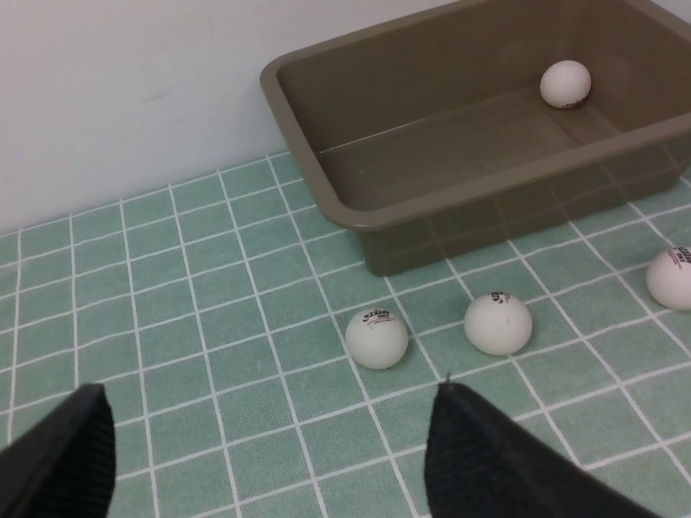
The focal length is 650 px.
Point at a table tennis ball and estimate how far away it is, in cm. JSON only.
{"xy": [498, 317], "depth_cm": 40.0}
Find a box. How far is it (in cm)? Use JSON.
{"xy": [446, 164], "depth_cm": 55.6}
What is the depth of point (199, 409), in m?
0.438
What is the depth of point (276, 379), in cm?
44.2
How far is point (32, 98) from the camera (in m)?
0.533
